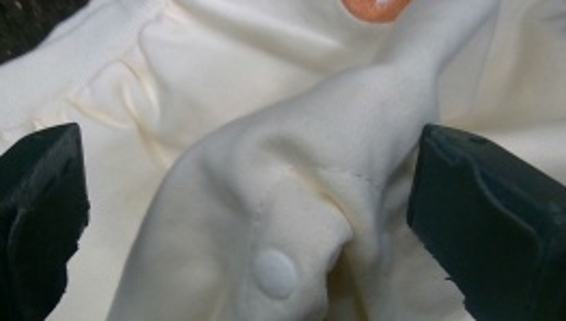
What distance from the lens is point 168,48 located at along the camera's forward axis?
7.16 inches

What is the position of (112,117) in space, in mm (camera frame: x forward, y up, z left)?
(185, 18, 70)

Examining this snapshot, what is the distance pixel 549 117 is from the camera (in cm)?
16.3

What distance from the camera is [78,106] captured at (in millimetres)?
187

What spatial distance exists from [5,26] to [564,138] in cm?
23.8

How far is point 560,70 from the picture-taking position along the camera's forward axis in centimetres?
17.0

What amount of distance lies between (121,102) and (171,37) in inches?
1.30

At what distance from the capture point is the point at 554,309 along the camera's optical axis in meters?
0.08

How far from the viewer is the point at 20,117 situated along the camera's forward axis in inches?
7.35

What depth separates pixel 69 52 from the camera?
0.621 ft

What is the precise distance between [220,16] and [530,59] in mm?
110

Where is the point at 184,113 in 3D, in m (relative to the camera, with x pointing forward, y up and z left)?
(0.180, 0.019, 0.039)

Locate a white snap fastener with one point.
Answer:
(276,274)

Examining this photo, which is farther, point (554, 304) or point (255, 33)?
point (255, 33)

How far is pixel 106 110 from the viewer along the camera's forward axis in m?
0.19

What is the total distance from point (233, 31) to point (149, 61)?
37mm
